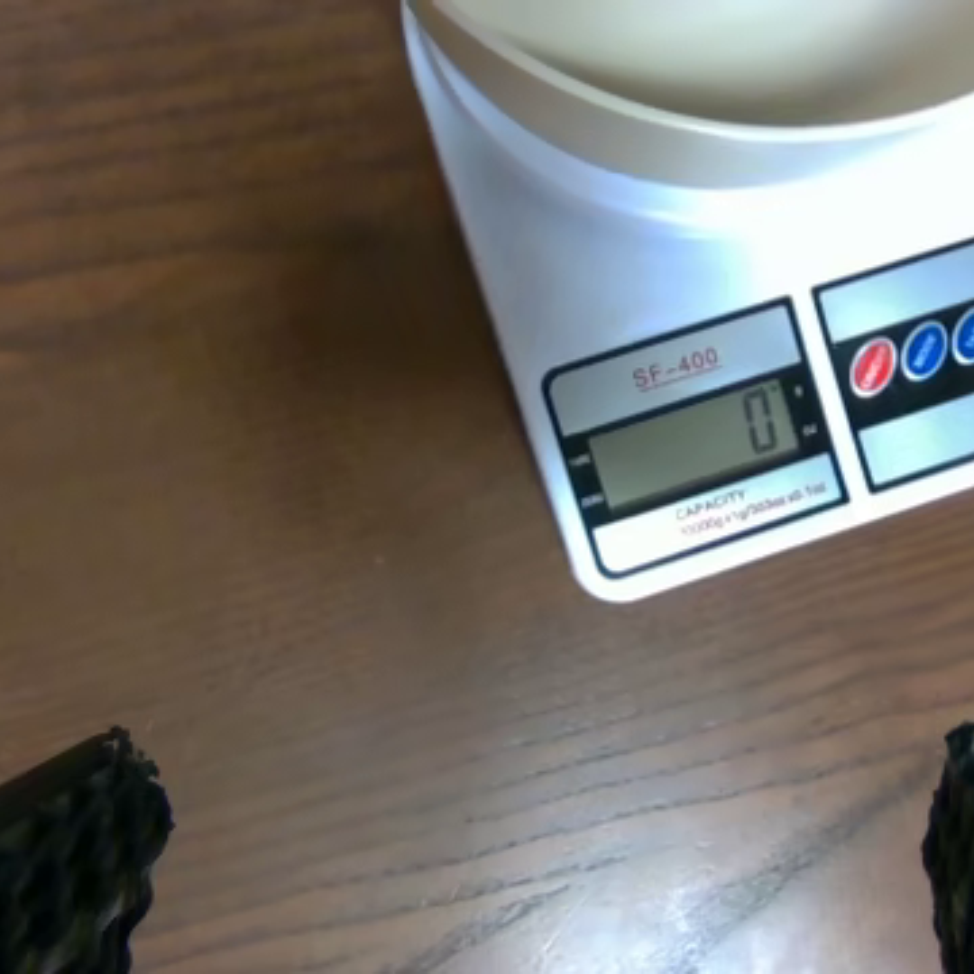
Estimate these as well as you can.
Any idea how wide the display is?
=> 1.9 cm
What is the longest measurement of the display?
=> 5.1 cm
